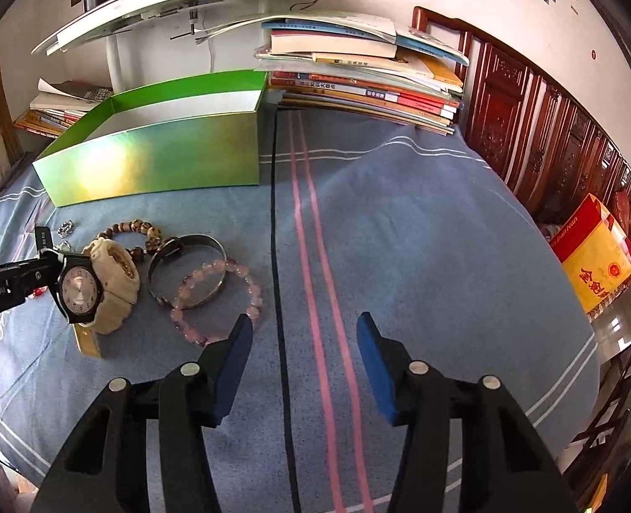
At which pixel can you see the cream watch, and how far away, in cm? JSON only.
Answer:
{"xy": [116, 283], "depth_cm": 12.0}

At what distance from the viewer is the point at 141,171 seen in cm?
19.0

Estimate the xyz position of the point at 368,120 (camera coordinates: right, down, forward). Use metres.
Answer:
(0.078, -0.196, 0.330)

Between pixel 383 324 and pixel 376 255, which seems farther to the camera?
pixel 376 255

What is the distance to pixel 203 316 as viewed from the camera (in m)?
0.14

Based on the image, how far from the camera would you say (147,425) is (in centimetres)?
9.6

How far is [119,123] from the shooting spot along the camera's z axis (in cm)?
28.5

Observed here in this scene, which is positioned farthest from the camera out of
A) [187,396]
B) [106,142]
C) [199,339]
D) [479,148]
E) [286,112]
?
[479,148]

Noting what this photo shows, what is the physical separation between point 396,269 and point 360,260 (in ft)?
0.09

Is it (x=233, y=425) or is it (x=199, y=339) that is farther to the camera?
(x=199, y=339)

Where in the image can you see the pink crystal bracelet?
[255,293]

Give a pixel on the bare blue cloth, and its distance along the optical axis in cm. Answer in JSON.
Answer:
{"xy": [413, 242], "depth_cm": 19.8}

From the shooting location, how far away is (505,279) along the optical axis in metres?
0.18

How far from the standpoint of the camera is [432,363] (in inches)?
5.37

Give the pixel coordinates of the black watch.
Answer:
[79,290]

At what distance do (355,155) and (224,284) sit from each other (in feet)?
0.66

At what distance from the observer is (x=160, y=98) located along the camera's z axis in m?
0.29

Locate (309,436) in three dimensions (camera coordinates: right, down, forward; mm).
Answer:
(-2, 91, 107)

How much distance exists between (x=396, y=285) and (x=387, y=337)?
0.131 ft

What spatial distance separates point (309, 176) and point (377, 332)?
18.2 cm

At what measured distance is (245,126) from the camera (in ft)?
0.59
